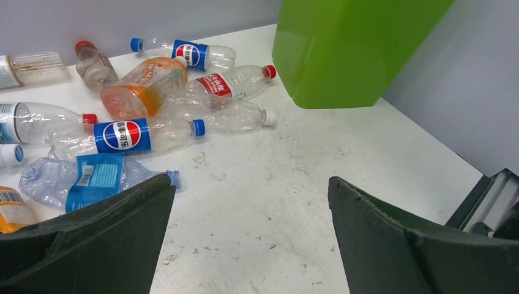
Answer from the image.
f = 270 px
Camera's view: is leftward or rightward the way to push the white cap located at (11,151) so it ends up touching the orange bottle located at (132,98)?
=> rightward
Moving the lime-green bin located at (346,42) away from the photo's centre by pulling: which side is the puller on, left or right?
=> right
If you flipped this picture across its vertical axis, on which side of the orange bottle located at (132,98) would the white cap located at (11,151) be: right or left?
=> right
